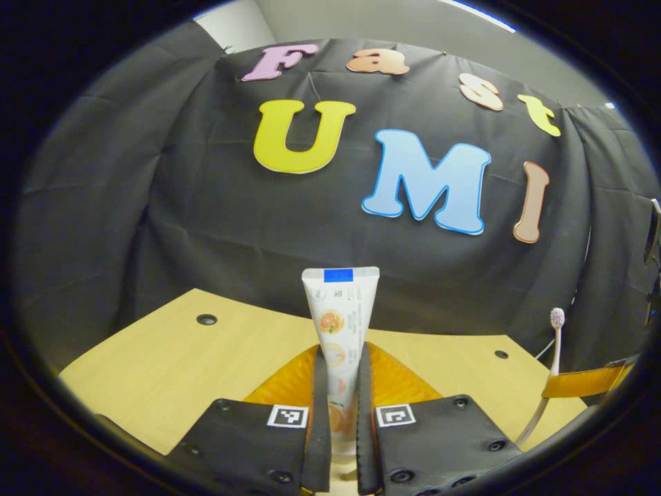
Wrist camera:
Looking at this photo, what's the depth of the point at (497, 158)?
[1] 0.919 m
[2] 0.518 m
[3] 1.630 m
2
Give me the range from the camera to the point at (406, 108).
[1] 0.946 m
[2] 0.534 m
2
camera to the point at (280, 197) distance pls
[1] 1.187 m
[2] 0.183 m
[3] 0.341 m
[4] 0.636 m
4
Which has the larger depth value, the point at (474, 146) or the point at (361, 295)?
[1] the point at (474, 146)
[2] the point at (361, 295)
1
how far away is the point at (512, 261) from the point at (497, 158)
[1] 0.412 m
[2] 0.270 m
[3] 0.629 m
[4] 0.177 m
1
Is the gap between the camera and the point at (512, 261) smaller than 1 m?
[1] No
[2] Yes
2
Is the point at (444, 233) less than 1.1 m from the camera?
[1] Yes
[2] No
1
